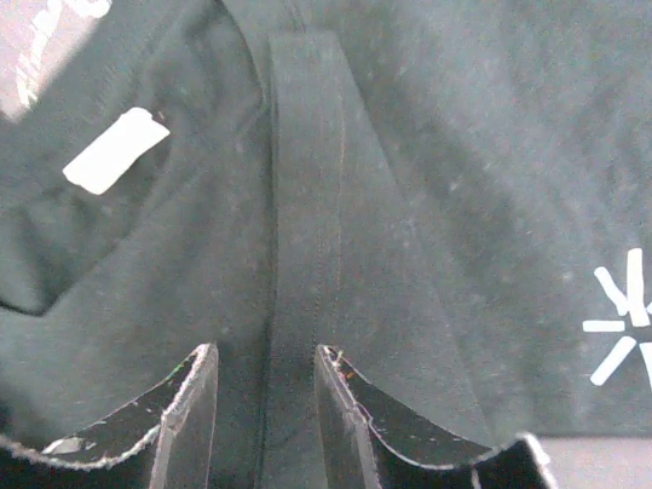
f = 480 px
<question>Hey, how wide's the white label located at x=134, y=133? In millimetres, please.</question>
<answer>14mm</answer>
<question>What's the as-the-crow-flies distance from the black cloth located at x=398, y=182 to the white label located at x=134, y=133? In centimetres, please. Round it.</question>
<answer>9cm</answer>
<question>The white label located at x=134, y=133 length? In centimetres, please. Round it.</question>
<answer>3cm</answer>
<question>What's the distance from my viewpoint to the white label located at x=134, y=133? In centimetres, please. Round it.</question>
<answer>16cm</answer>
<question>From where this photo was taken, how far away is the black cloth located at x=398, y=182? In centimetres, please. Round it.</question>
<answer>17cm</answer>
